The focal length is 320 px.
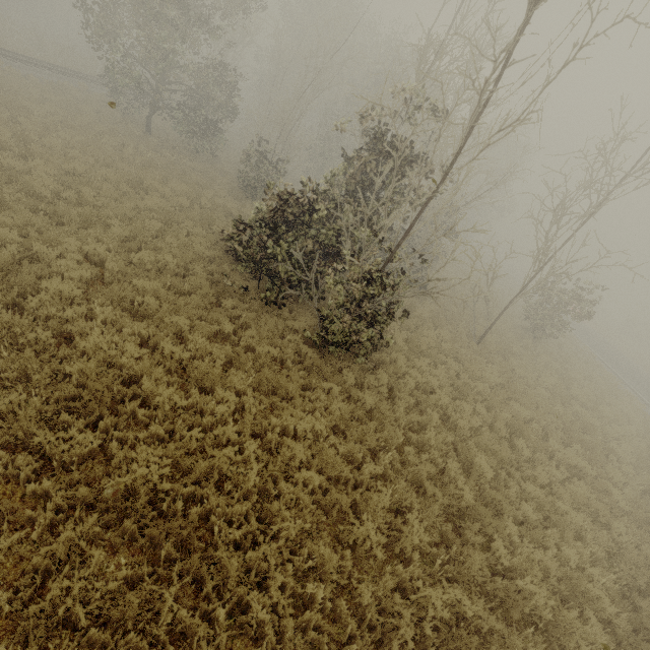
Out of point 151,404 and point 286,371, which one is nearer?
point 151,404

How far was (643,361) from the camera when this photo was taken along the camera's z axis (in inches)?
1363

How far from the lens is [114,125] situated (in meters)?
20.2

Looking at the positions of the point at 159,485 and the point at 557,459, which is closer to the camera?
the point at 159,485

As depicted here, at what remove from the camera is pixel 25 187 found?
30.5 feet

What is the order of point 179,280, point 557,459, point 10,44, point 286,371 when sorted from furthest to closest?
1. point 10,44
2. point 557,459
3. point 179,280
4. point 286,371

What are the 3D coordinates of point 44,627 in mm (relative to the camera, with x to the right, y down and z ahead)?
(-2778, 2989, 3215)

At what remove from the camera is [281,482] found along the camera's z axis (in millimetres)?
5543

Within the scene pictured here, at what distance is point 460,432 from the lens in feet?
30.1

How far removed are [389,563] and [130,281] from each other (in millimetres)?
8397

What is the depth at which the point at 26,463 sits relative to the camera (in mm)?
4297

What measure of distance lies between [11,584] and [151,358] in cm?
369

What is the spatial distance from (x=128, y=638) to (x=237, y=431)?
306cm

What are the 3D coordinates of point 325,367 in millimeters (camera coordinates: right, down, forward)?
(13, 1090, 8406)

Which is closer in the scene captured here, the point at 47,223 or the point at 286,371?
the point at 286,371

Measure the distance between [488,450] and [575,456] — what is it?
12.4 feet

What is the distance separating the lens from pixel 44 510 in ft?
13.5

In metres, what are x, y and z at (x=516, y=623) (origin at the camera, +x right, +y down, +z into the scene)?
(3.28, 5.11, 5.57)

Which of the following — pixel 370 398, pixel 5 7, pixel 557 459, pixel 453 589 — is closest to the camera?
pixel 453 589

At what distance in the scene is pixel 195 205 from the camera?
1428 cm

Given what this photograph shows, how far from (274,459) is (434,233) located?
5.83 metres

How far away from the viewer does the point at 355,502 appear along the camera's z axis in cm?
596

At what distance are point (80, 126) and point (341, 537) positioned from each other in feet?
72.0
